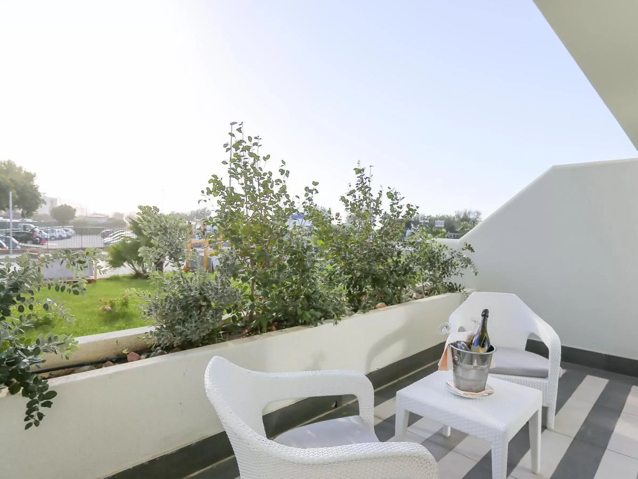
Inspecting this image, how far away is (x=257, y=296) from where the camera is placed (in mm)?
2377

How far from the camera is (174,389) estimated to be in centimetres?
177

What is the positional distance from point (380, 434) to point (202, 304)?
4.38 ft

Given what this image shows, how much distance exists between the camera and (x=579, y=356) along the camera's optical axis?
357cm

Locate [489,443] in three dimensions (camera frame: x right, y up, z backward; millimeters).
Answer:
(947, -1130, -1979)

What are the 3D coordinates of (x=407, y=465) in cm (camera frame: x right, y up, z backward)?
(25, -64, -101)

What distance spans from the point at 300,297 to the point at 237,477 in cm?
104

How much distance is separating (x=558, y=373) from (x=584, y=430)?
41 cm

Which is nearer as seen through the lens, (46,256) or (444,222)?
(46,256)

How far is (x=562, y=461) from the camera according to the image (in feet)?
6.45

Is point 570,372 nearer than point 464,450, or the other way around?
point 464,450

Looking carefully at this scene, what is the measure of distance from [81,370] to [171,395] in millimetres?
490

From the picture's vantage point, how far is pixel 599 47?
4.09 metres

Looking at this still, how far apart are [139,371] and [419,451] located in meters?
1.25

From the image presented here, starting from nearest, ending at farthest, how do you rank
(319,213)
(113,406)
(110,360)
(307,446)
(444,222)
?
(307,446) → (113,406) → (110,360) → (319,213) → (444,222)

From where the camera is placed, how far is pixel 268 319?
2273 mm

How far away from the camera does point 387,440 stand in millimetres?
2148

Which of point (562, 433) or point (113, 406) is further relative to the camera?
point (562, 433)

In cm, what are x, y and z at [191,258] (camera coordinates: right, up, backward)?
(-75, -11, -217)

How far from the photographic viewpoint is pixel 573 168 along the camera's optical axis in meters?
3.67

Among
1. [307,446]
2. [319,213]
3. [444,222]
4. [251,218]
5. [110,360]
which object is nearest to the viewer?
[307,446]

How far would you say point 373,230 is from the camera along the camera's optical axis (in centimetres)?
328

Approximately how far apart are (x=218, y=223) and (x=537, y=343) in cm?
354
